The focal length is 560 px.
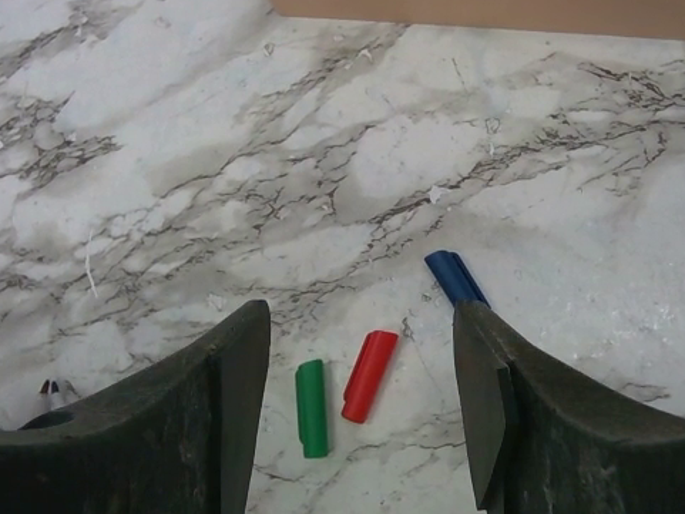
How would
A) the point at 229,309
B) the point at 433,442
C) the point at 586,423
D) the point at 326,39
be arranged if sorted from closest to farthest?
the point at 586,423 → the point at 433,442 → the point at 229,309 → the point at 326,39

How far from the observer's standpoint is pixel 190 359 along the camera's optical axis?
0.341ft

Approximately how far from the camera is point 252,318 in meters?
0.130

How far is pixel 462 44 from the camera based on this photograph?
28.1cm

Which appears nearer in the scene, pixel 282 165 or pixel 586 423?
pixel 586 423

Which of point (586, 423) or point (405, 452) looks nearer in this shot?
point (586, 423)

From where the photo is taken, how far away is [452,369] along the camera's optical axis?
0.244 metres

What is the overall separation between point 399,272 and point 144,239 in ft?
0.469

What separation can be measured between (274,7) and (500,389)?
29.3 cm

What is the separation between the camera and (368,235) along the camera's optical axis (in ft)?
0.892

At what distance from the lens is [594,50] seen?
10.20 inches

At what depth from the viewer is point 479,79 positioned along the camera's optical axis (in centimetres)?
27.4

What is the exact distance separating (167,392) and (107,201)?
0.867 feet

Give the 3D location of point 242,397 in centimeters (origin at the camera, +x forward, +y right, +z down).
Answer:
(12.0, -2.1, 3.0)

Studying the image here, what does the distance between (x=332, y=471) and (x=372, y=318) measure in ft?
0.229

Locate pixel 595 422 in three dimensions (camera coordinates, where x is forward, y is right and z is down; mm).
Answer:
(68, 32, 21)

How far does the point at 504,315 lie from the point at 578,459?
19.1 centimetres

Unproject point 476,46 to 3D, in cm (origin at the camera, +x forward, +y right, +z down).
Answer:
(27.9, 6.8, -10.7)

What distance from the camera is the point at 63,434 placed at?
0.068m

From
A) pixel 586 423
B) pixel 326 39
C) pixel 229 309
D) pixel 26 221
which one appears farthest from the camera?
pixel 26 221

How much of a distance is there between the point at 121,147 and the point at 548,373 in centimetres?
30.2

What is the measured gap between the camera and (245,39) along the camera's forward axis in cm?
32.5

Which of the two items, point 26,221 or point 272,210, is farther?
point 26,221
